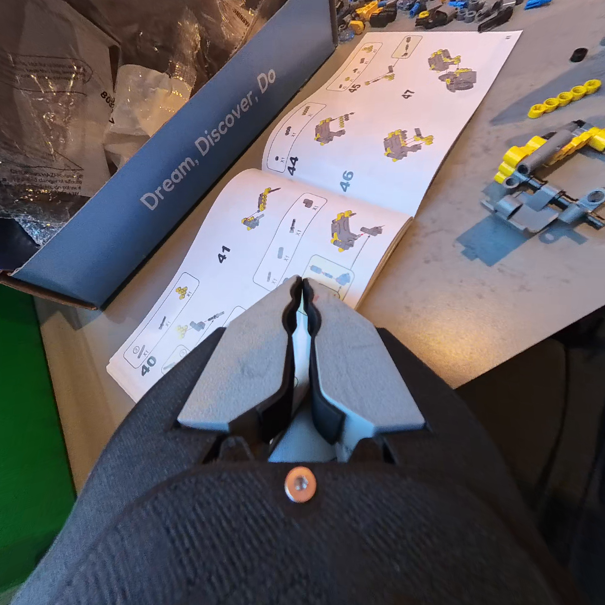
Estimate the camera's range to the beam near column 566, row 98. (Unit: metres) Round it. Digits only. 0.16
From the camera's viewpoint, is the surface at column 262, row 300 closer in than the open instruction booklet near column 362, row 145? yes
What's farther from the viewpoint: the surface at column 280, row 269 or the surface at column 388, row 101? surface at column 388, row 101
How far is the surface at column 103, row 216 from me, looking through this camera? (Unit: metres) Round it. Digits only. 0.17
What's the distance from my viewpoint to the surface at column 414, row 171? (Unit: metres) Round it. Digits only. 0.16
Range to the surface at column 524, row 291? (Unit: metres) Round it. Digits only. 0.13
